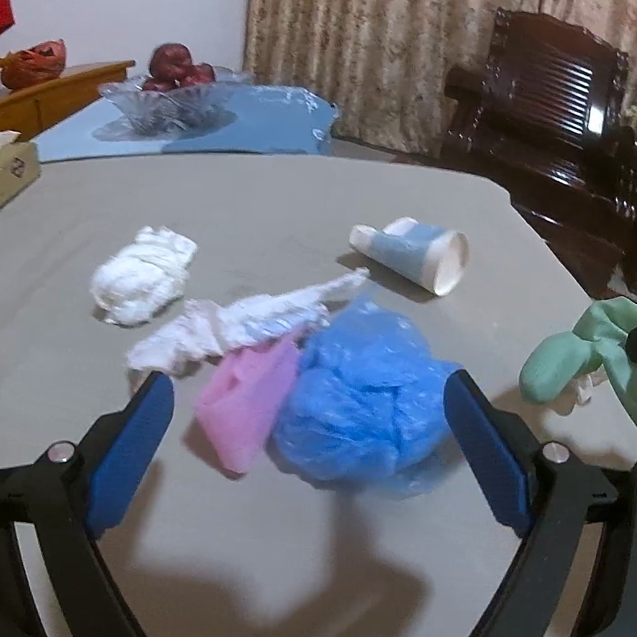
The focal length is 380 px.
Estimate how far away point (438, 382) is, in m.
0.17
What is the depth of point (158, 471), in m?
0.16
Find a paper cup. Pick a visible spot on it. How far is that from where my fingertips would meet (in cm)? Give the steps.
Where the fingertips would meet: pixel (309, 376), depth ~ 13.1 cm
Paper cup: pixel (430, 255), depth ~ 25.3 cm
Ahead = object depth - fingertip depth = 25.3 - 13.1 = 12.2 cm
Right of the fingertips ~ 8.4 cm
Down from the fingertips ~ -5.0 cm
Distance = sqrt(ahead**2 + right**2 + down**2) = sqrt(12.2**2 + 8.4**2 + (-5.0)**2) = 15.6 cm
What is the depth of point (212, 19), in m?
1.83
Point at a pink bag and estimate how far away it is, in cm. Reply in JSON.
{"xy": [236, 411], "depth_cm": 15.2}
